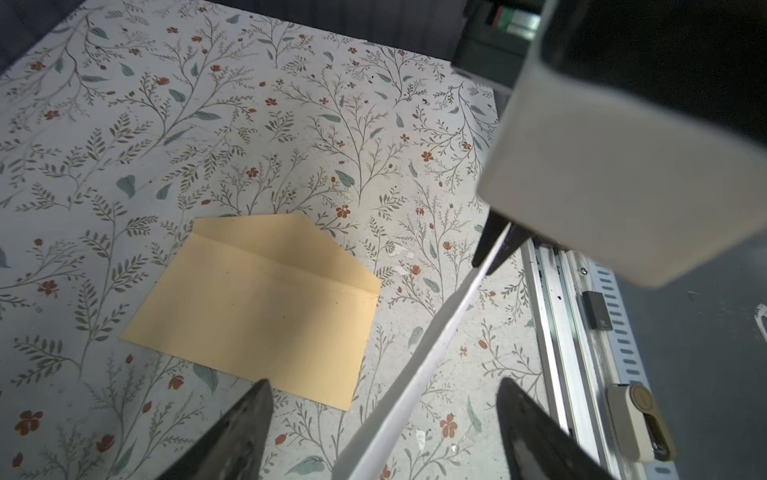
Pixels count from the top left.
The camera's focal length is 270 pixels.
Current distance from fingertips to the envelope at (259, 305)? Report lengths in inches. Return JSON.
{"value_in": 9}
